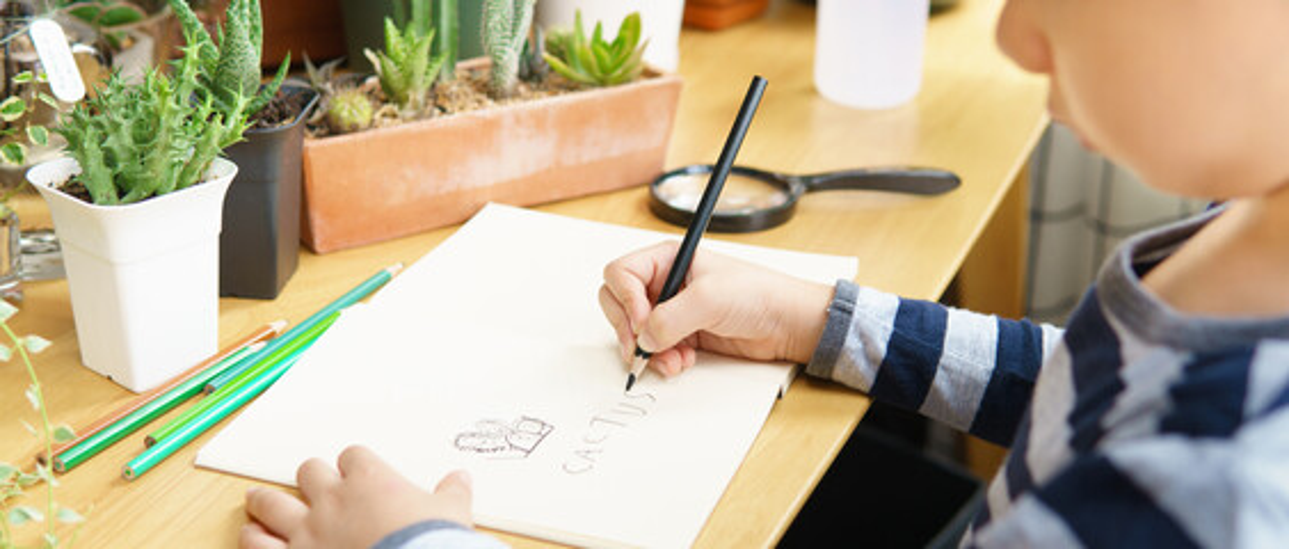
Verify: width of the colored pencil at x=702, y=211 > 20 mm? No.
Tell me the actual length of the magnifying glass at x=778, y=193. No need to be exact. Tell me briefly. About 183 mm.
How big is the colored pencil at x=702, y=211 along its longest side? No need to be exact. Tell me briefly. 171 mm, roughly.
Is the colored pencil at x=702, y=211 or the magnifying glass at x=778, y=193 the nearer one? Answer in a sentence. The colored pencil is closer to the camera.
